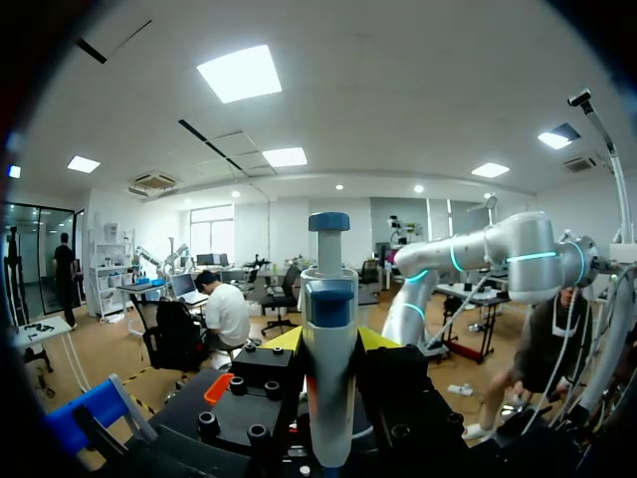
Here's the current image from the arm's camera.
Q1. Tell me the distance from the camera to the surface at <381, 283>. [metres] Round it.
A1. 4.9

Q2. Which object has the greater depth, the surface at <301, 71> or the surface at <433, 226>?
A2. surface at <433, 226>

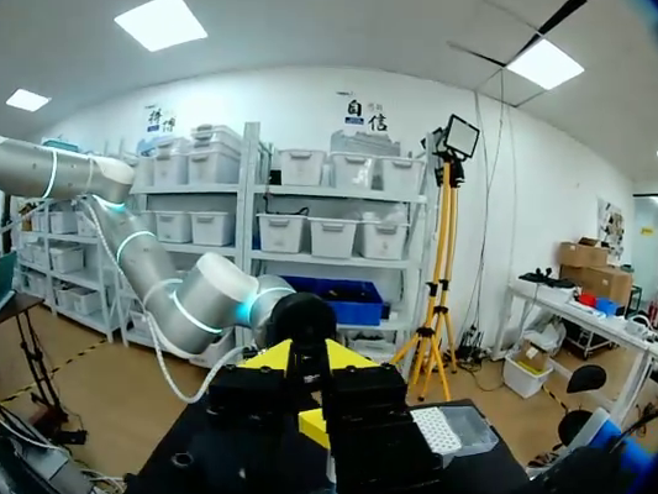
Q3. Tell me the distance from the camera to the surface at <191, 73>. [metres] Round it.
A3. 1.9

Q4. Which object has the greater depth, the surface at <325, 455> or the surface at <367, 162>?
A4. surface at <367, 162>

